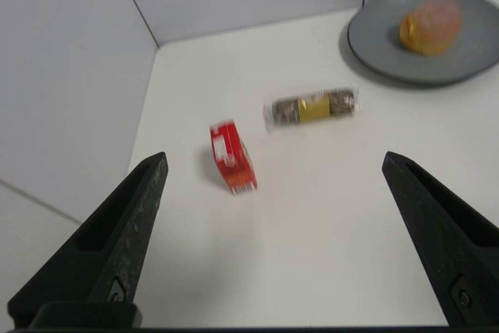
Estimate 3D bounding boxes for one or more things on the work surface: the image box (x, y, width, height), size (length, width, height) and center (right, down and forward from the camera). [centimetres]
1. red box: [210, 120, 47, 75]; [4.9, 3.5, 9.0]; [-1.6, -0.5, 36.8] cm
2. wrapped snack bar: [264, 88, 94, 40]; [12.9, 3.9, 3.4]; [8.4, -8.2, 42.2] cm

